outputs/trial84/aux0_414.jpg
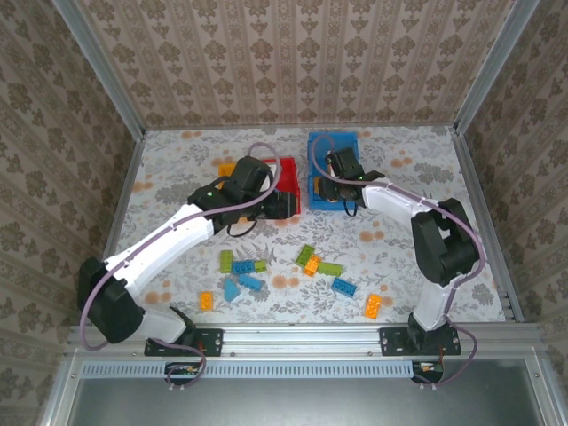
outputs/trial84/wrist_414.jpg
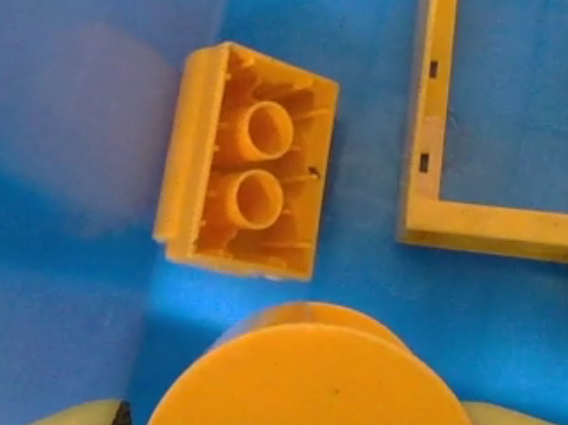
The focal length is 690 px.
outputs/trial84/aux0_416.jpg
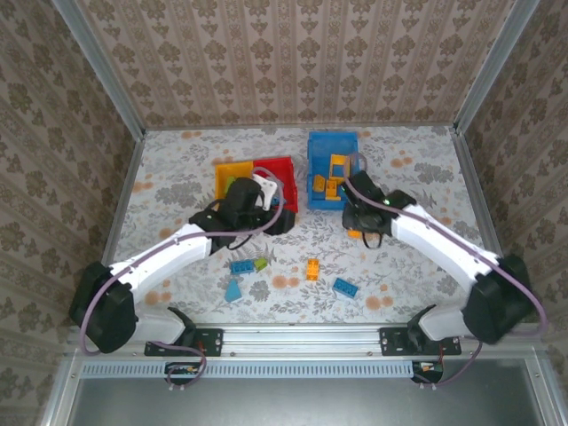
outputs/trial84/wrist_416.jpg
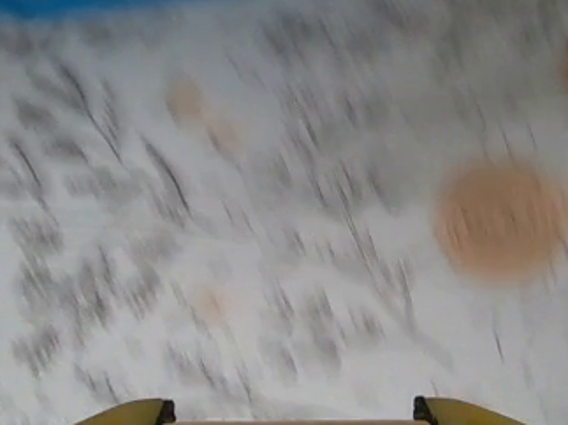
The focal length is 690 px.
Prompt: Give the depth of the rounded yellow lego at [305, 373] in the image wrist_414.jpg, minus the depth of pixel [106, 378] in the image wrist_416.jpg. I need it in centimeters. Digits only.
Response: -16.2

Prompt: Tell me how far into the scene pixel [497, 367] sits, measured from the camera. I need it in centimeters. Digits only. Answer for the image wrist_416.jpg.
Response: 21.4

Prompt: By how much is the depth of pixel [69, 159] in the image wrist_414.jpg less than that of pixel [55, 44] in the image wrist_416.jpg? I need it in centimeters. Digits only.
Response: 10.5

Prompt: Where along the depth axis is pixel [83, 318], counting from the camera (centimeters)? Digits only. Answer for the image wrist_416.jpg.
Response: 23.2

